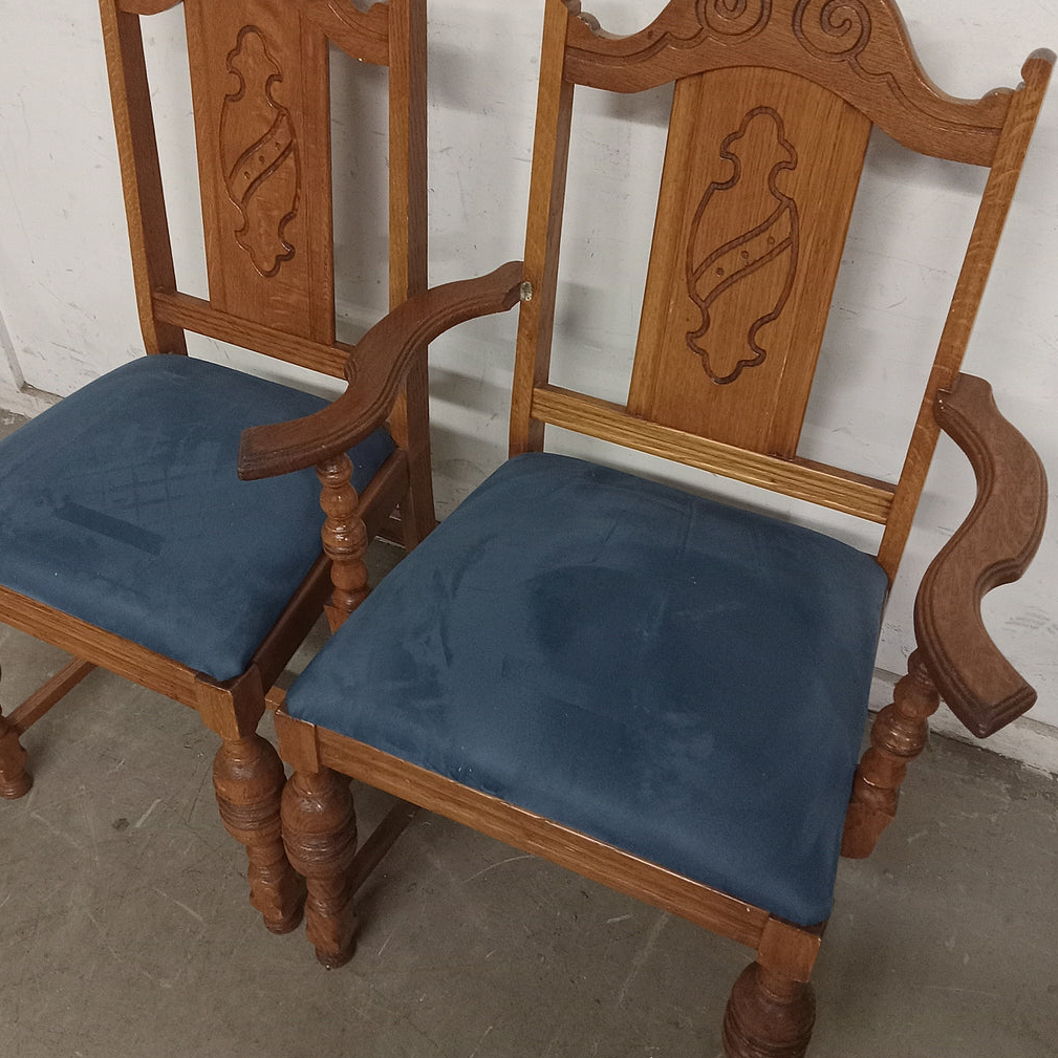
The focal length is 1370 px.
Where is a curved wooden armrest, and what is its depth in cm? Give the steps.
Position in the image: (981, 560)
Opposite edges: (971, 731), (988, 385)
Size in the image = sqrt((988 - 971)**2 + (731 - 385)**2) = 346 px
True size ~ 30.1 cm
Depth = focal length * true size / size in the image = 1370 * 30.1 / 346 = 119.2 cm
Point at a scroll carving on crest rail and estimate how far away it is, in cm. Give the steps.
Position in the image: (795, 43)
Opposite edges: (574, 23), (1007, 96)
Size in the image = sqrt((1007 - 574)**2 + (96 - 23)**2) = 439 px
True size ~ 43.0 cm
Depth = focal length * true size / size in the image = 1370 * 43.0 / 439 = 134.2 cm
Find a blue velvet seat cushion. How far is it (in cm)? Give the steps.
Position in the image: (626, 672)
Opposite edges: (369, 602), (858, 737)
Size in the image = sqrt((858 - 369)**2 + (737 - 602)**2) = 507 px
True size ~ 50.2 cm
Depth = focal length * true size / size in the image = 1370 * 50.2 / 507 = 135.6 cm
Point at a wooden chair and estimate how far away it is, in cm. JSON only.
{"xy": [669, 594], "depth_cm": 141.5}
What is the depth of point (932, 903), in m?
1.768
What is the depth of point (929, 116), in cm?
132.9
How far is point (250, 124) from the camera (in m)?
1.640
